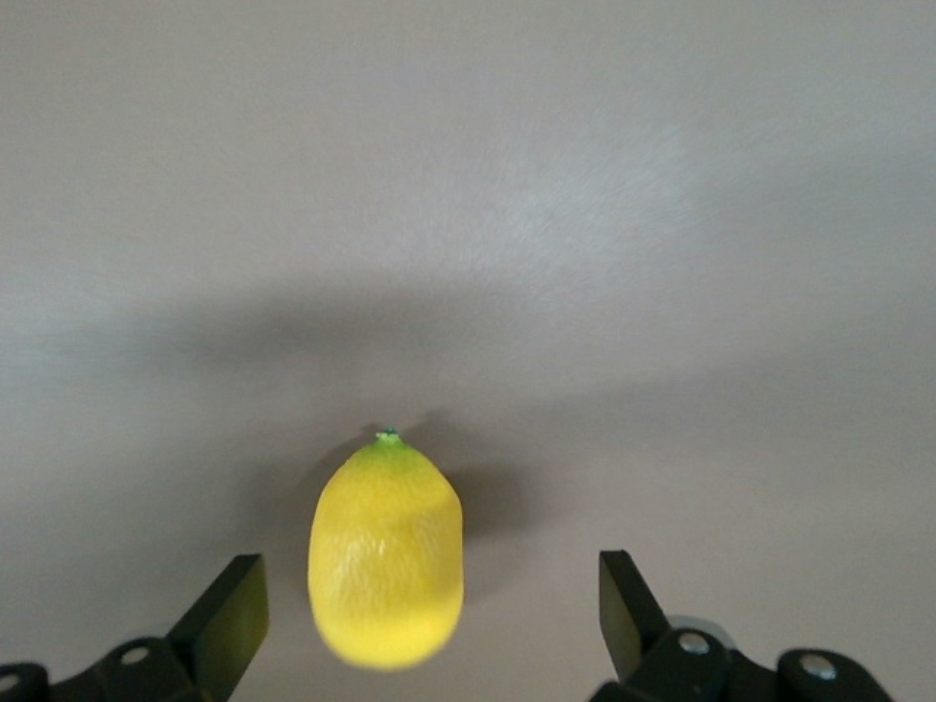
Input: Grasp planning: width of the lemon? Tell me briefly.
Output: roughly 0.06 m
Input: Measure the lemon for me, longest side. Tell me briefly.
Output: 0.09 m, roughly.
